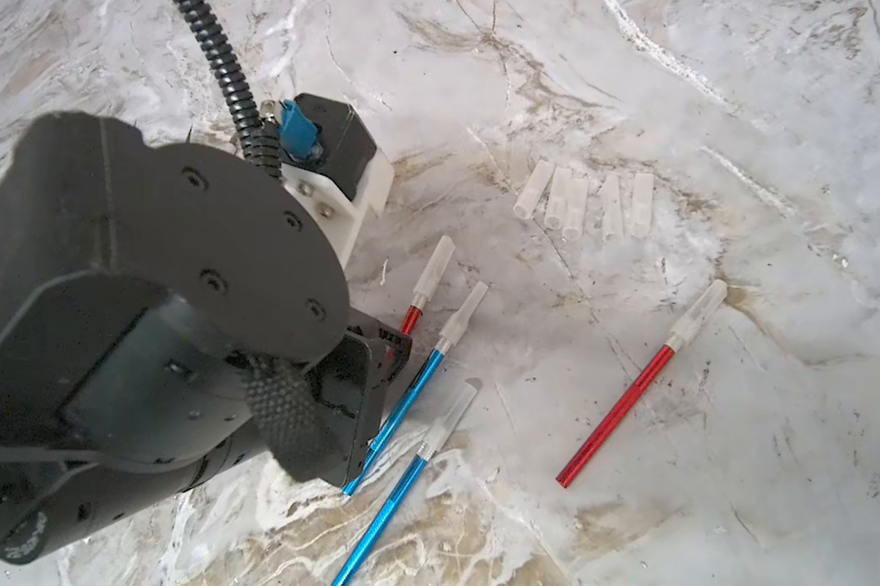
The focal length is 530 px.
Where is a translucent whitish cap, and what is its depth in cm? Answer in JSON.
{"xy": [435, 267], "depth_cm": 34.3}
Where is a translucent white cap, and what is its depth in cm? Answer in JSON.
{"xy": [711, 300], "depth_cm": 29.7}
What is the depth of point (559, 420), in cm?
29.9
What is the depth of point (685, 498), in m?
0.275
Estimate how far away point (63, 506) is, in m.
0.140
